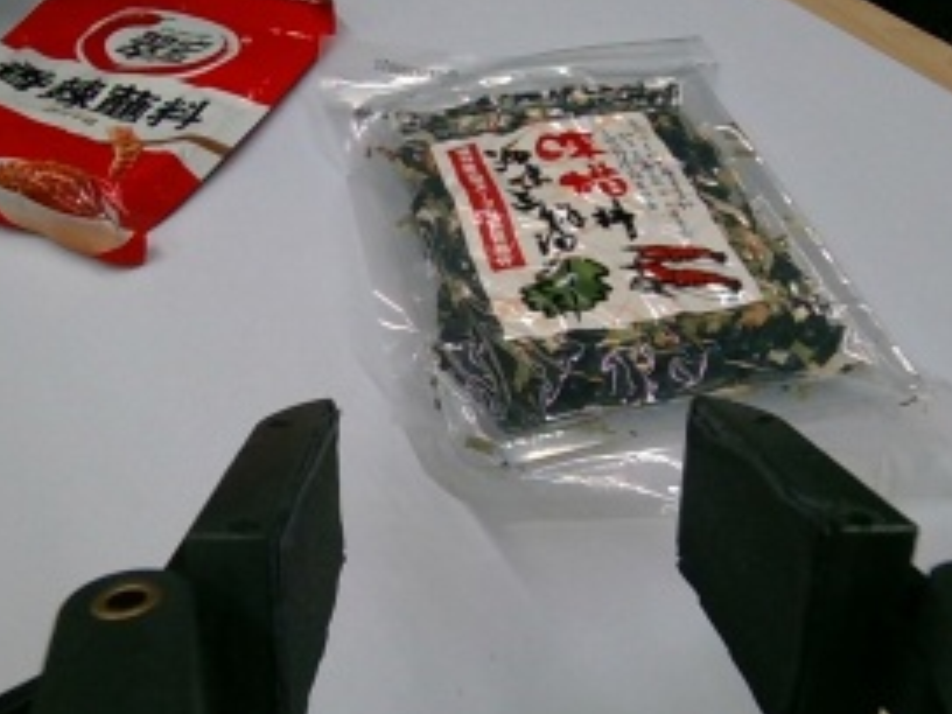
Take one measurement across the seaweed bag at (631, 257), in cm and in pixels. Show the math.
Actual size ≈ 17.3 cm
Endpoints: (376, 308), (802, 224)
Apparent size = √((802 - 376)² + (308 - 224)²) = 434 px
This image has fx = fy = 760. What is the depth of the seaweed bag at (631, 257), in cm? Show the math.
Depth = focal length · actual size / apparent size = 760 · 17.3 / 434 = 30.3 cm
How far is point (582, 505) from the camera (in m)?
0.243
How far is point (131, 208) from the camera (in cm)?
31.2
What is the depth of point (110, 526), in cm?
24.2
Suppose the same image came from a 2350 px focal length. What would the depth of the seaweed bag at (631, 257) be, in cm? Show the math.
Depth = focal length · actual size / apparent size = 2350 · 17.3 / 434 = 93.7 cm
